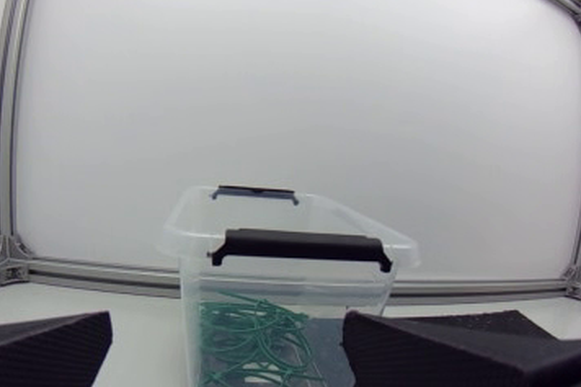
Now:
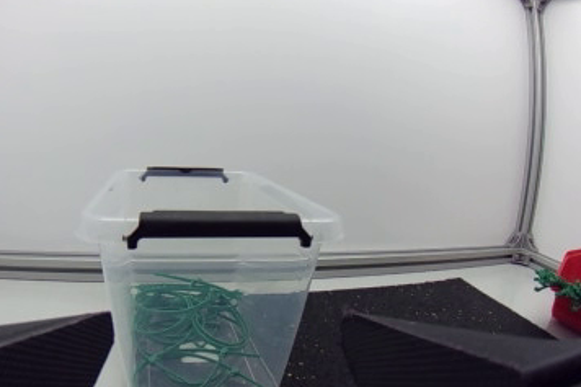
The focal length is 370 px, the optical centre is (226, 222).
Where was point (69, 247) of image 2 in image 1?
[131, 260]
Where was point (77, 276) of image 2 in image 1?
[136, 289]
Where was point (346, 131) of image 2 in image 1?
[412, 158]
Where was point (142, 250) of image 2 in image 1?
[225, 267]
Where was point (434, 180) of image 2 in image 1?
[495, 210]
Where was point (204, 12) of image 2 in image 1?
[275, 33]
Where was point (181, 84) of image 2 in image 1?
[252, 104]
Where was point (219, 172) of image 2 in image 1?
[290, 194]
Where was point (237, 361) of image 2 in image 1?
[300, 384]
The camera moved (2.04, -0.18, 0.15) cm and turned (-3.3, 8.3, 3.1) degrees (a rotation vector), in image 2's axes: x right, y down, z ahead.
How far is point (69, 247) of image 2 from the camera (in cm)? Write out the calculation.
Match in image 1: (131, 260)
Lens distortion: too large to triangulate
Depth by eye ≈ 60.8 cm
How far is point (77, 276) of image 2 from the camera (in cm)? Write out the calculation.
Match in image 1: (136, 289)
Lens distortion: too large to triangulate
Depth by eye ≈ 57.5 cm
